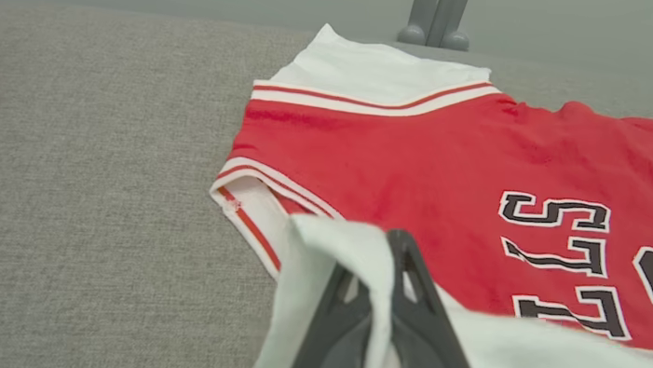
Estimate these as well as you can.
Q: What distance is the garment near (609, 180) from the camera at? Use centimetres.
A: Around 25.7 centimetres.
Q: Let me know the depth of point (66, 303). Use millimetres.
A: Around 180 millimetres.
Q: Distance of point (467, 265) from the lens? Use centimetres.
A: Around 20.8 centimetres.
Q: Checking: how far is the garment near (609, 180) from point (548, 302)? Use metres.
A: Around 0.105 metres.
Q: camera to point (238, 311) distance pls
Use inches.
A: Around 7.2 inches.
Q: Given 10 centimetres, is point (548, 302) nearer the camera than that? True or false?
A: False.
